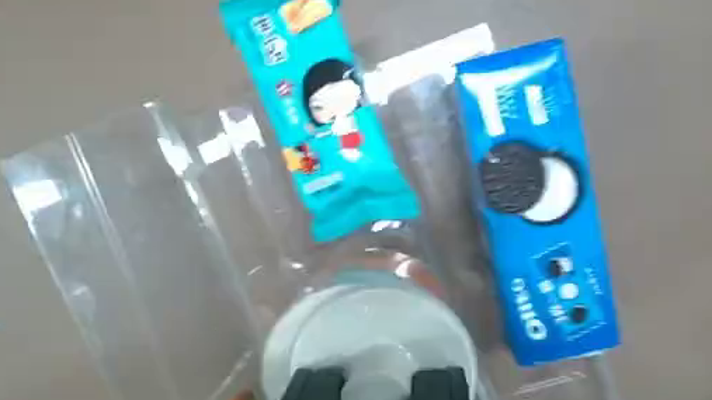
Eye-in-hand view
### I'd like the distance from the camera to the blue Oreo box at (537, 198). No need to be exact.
297 millimetres from the camera.

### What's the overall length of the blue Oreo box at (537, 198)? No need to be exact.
Probably 173 millimetres.

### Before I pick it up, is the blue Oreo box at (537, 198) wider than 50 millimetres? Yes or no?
Yes.

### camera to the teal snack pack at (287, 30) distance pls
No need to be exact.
Maybe 245 millimetres.

